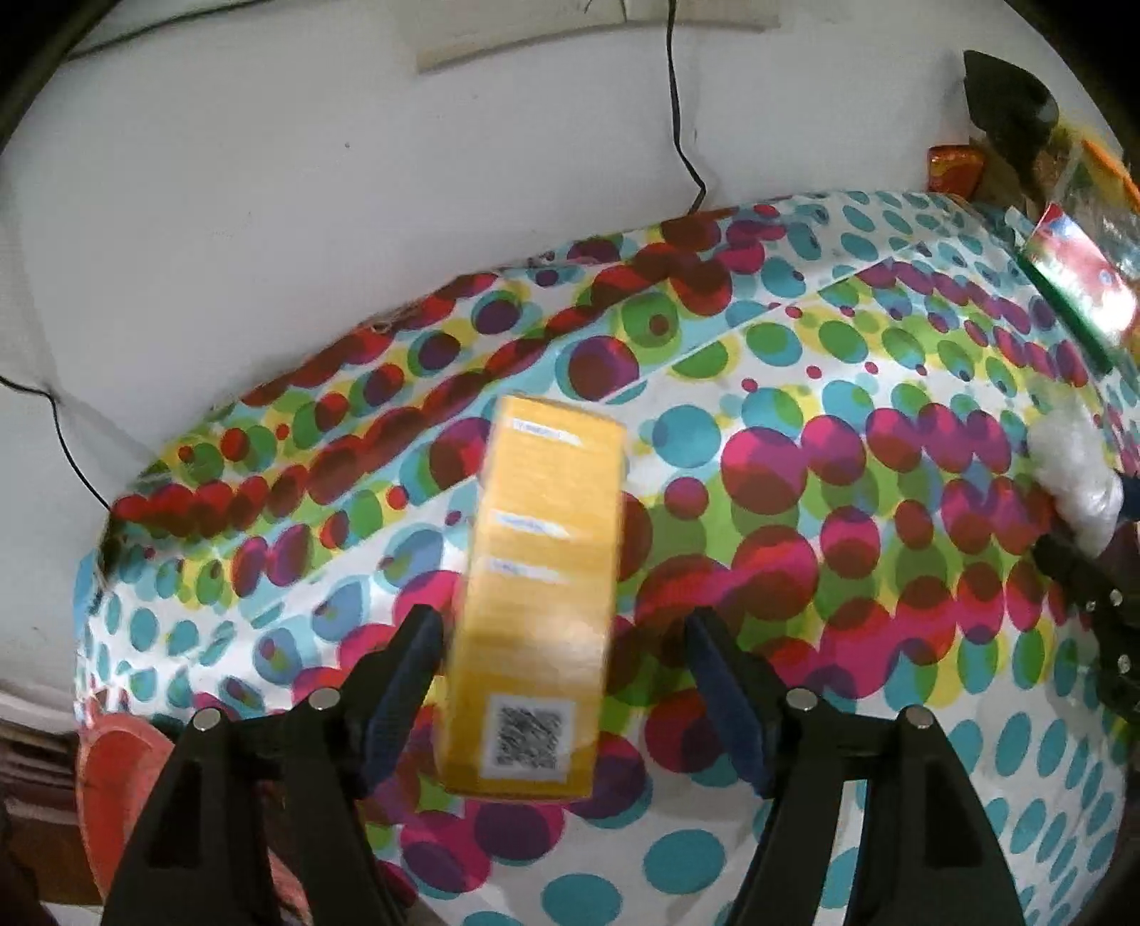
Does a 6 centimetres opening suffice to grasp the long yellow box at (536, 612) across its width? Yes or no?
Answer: yes
